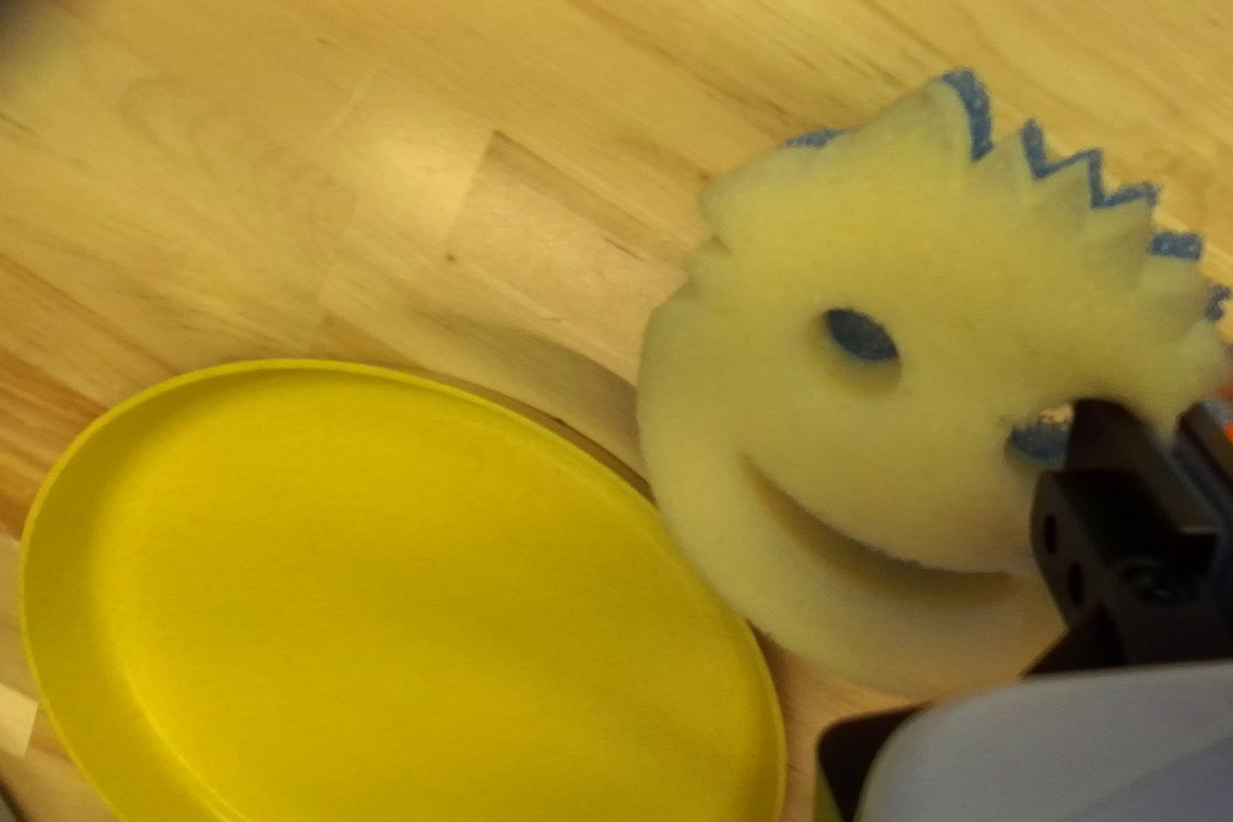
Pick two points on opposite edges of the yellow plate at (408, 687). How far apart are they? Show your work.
Real span ≈ 23.9 cm
Edge pixels: (29, 650), (757, 650)
Span in the image = 757 - 29 = 728 px
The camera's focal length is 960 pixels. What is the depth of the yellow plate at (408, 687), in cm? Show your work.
Depth = focal length × real span / span in the image = 960 × 23.9 / 728 = 31.5 cm
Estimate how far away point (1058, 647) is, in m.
0.111
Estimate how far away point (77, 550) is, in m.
0.306
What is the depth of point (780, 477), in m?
0.168
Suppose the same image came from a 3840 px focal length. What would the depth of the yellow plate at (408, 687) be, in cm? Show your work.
Depth = focal length × real span / span in the image = 3840 × 23.9 / 728 = 126.1 cm
